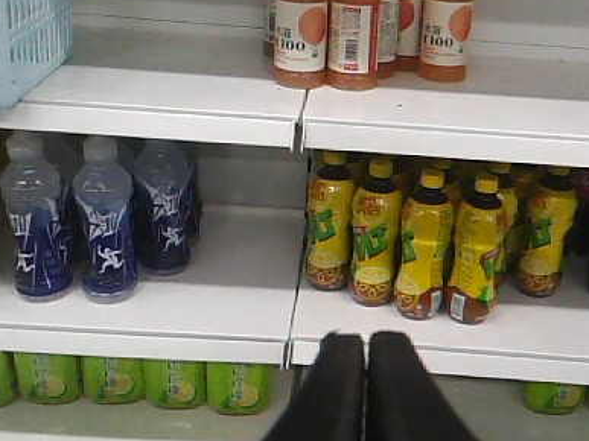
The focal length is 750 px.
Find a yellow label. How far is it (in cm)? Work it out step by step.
Position in the image: (478, 239)
Opposite edges: (456, 249), (499, 255)
Apparent size = √((499 − 456)² + (255 − 249)²) = 43 px
Actual size ≈ 5.6 cm
Depth = focal length × actual size ÷ apparent size = 750 × 5.6 ÷ 43 = 97.7 cm
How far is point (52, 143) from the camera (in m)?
0.964
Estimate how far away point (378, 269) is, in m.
1.011
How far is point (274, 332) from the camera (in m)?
0.974
